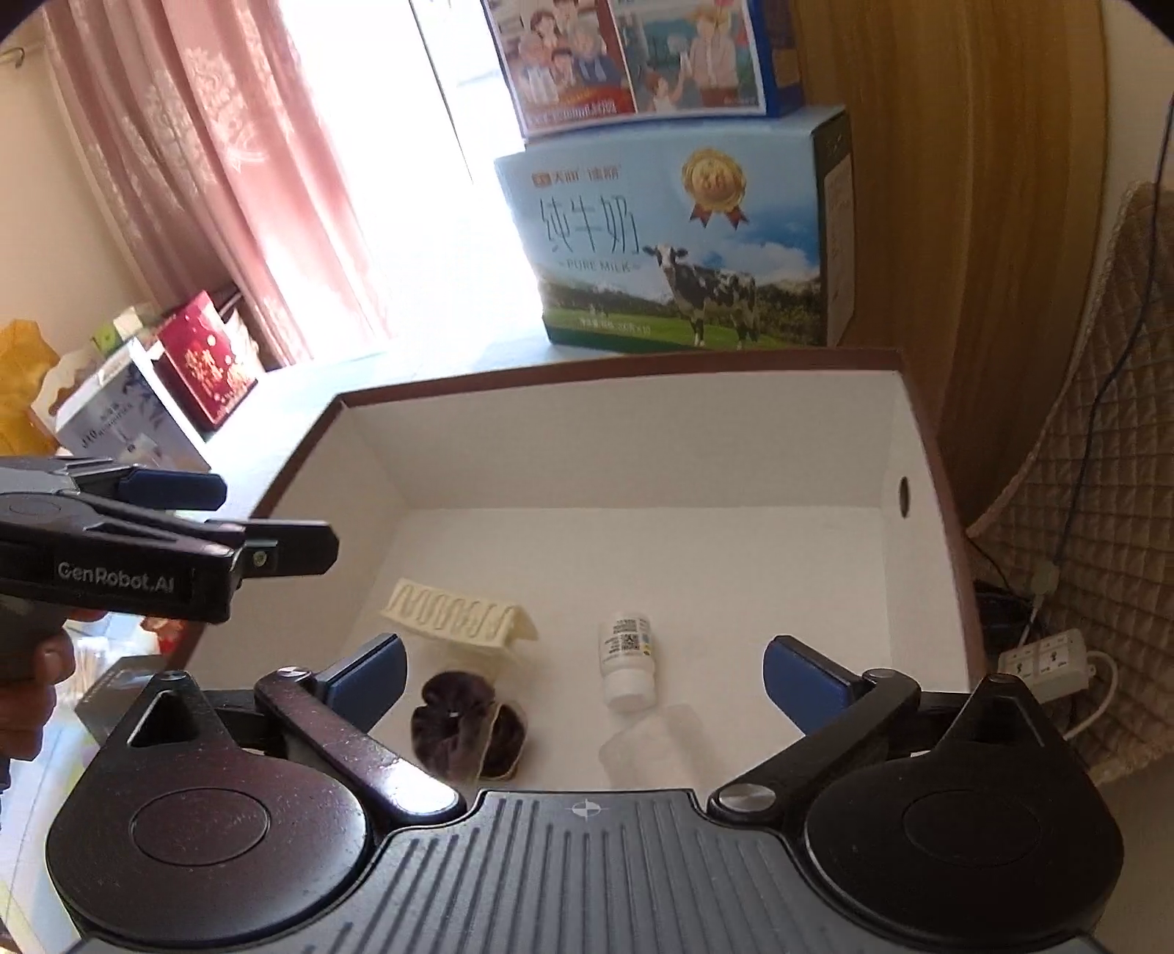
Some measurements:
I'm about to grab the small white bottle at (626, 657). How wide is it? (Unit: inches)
Close to 1.1 in.
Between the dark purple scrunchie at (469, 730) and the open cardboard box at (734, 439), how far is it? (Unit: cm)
The distance is about 20.7 cm.
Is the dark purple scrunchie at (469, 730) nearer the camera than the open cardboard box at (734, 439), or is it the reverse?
That would be the dark purple scrunchie.
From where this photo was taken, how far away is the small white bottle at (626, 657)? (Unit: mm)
269 mm.
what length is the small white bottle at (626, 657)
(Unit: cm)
Looks like 5.0 cm.
